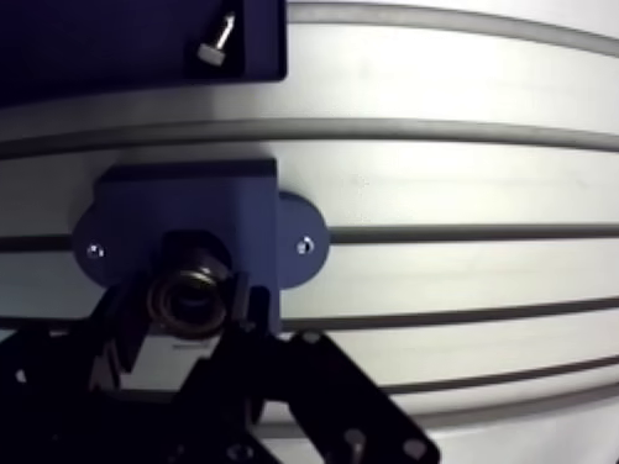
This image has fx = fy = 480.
The spot at pixel (371,293) farther than the spot at pixel (192,295) by? [meters] Around 0.061 m
What depth does the camera see the spot at pixel (303,95) at? [meters] Around 0.192 m
the spot at pixel (223,61) further than 0.088 m from cam
Return a boolean. True
